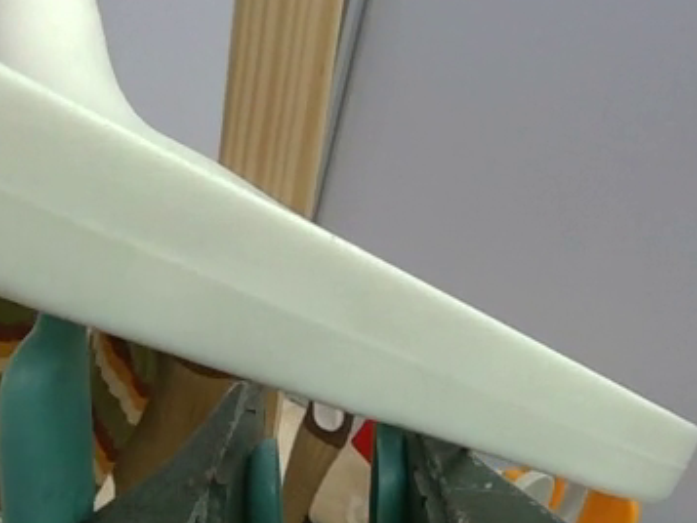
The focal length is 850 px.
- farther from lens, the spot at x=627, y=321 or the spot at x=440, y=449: spot at x=627, y=321
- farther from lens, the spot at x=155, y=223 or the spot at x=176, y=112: spot at x=176, y=112
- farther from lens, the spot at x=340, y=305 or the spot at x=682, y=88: spot at x=682, y=88
